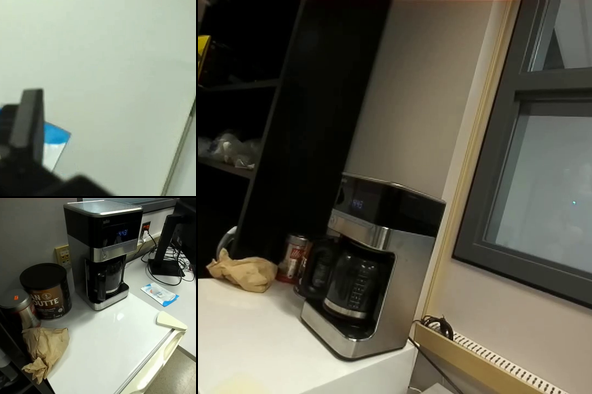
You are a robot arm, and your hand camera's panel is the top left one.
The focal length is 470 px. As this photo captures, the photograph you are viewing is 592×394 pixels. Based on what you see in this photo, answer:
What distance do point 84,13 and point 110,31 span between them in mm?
51

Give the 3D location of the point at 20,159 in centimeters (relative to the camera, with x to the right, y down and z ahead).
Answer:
(-1.9, 1.5, 11.4)

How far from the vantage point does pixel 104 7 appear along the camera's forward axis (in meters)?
0.743

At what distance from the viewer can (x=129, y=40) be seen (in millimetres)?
756

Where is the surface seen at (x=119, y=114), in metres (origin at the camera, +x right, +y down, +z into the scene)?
(0.036, 0.027, 0.796)

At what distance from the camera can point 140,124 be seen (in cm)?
79.8

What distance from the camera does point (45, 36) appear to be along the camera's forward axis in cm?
76.7

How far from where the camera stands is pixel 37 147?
13.1 centimetres

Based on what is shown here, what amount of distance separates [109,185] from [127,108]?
14.4cm

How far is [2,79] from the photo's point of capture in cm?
79.7

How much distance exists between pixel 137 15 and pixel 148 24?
0.074 ft

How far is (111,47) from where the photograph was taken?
2.501ft

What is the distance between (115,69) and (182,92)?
11.5cm

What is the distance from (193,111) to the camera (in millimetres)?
825

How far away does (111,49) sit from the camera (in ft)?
2.505

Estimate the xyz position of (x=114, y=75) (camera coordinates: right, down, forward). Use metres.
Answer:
(0.027, -0.038, 0.776)
